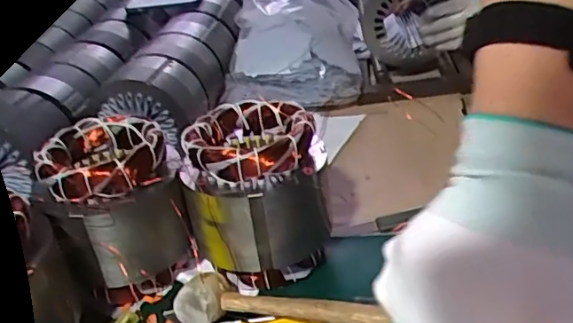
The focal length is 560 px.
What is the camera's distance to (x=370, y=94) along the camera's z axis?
971mm

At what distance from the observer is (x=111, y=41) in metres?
1.01

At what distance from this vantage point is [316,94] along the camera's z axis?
3.137ft

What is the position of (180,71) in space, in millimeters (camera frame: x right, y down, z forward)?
(-160, -136, 850)

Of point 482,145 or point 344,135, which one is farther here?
point 344,135

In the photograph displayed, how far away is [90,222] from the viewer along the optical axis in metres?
0.53

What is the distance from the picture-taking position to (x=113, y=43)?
40.01 inches

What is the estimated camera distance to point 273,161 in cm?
53.2

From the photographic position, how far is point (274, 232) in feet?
1.77

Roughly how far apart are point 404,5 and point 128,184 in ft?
2.26

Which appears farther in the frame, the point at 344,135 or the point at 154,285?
the point at 344,135

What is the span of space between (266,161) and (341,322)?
161mm

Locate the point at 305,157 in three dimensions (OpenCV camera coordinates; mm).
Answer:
(19, -4, 572)

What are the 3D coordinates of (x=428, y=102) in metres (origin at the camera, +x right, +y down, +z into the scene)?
(0.240, -0.100, 0.950)

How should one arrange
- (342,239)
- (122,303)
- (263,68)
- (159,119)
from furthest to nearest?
(263,68) → (159,119) → (342,239) → (122,303)

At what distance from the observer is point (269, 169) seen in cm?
53.5

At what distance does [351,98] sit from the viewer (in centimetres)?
96.0

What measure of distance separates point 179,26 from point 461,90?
19.90 inches

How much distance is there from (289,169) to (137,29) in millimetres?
647

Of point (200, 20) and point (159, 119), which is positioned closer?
point (159, 119)

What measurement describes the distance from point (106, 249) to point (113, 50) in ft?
1.83

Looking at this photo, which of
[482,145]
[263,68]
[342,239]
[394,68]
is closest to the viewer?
[482,145]

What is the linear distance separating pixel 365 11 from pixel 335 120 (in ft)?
0.64
